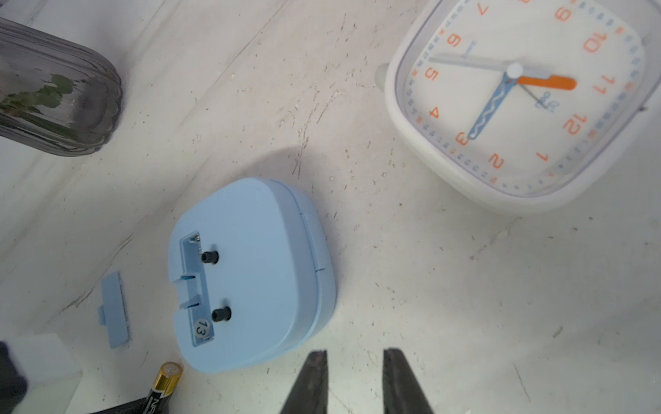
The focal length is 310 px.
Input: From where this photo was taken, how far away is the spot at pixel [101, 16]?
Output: 366 mm
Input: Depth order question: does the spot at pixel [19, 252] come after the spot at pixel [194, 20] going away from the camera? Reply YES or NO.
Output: YES
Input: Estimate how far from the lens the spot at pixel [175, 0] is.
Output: 298 mm
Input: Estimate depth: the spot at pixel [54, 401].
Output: 144 mm
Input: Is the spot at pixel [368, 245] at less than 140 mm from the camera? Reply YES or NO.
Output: NO
